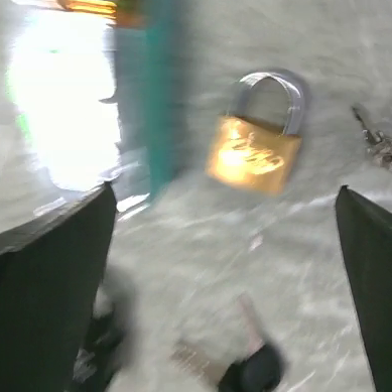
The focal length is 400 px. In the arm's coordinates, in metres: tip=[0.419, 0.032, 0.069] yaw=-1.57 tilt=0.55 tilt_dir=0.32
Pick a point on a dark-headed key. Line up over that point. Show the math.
Dark-headed key: pixel (251, 370)
Spot straight below the gripper: (243, 159)
Offset right in the image ≈ 0.004 m
Offset up in the image ≈ -0.142 m
Image right, in the arm's axes = (cos(yaw), sin(yaw)) = (cos(-1.57), sin(-1.57)) = (0.001, -1.000)
Image up, in the arm's axes = (-sin(yaw), cos(yaw)) = (1.000, 0.001)
Move = offset right * image right + offset up * image up = 0.004 * (0.001, -1.000) + (-0.142) * (1.000, 0.001) = (-0.142, -0.004) m
Target = tip + move = (0.419, 0.032) + (-0.142, -0.004) = (0.277, 0.028) m
Length of the move = sqrt((-0.142)^2 + (-0.004)^2) = 0.142 m
Lined up before moving (within 0.02 m)? 0.142 >= 0.02, so no
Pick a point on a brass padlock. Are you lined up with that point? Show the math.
Brass padlock: pixel (254, 138)
Spot straight below the gripper: (243, 159)
Offset right in the image ≈ 0.005 m
Offset up in the image ≈ 0.011 m
Image right, in the arm's axes = (cos(yaw), sin(yaw)) = (cos(-1.57), sin(-1.57)) = (0.001, -1.000)
Image up, in the arm's axes = (-sin(yaw), cos(yaw)) = (1.000, 0.001)
Move = offset right * image right + offset up * image up = 0.005 * (0.001, -1.000) + 0.011 * (1.000, 0.001) = (0.011, -0.005) m
Target = tip + move = (0.419, 0.032) + (0.011, -0.005) = (0.430, 0.027) m
Length of the move = sqrt(0.011^2 + (-0.005)^2) = 0.012 m
Lined up (within 0.02 m)? 0.012 < 0.02, so yes
